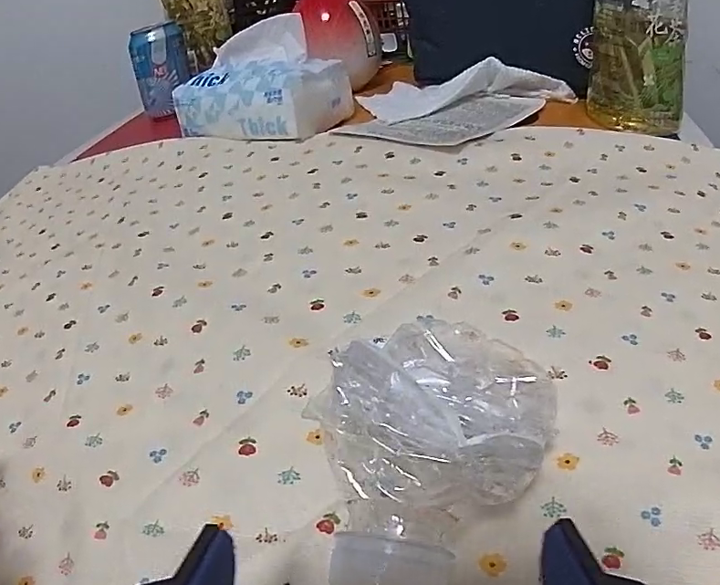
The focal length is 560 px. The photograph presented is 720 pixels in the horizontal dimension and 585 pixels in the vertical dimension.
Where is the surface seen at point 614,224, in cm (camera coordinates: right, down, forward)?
(14.3, -4.2, 29.4)

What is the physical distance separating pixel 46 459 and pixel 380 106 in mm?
421

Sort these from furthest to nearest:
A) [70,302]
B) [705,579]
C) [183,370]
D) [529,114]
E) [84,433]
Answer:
[529,114] → [70,302] → [183,370] → [84,433] → [705,579]

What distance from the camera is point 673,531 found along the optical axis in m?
0.144

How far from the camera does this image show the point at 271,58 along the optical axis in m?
0.449

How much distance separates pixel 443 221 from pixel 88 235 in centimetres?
25.1

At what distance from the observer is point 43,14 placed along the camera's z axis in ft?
2.906

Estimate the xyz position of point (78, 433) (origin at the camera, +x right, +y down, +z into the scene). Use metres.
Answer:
(-0.121, 0.056, 0.212)

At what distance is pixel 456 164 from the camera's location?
14.79 inches

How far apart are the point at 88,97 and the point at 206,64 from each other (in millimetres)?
480

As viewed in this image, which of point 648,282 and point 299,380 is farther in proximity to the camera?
point 648,282

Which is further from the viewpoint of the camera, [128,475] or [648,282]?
[648,282]

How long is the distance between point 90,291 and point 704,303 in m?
0.331

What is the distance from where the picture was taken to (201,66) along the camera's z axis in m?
0.649

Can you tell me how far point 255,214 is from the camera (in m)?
0.350

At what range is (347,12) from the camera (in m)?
0.516

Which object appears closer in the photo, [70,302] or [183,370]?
[183,370]

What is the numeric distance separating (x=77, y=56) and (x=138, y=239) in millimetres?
840

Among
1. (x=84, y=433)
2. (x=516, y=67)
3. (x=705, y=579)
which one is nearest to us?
(x=705, y=579)

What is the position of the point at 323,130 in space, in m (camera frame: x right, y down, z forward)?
(-0.031, -0.139, 0.464)

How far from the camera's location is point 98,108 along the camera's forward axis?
0.992 m

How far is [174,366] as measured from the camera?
0.239 m

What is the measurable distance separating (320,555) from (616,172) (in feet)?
1.039
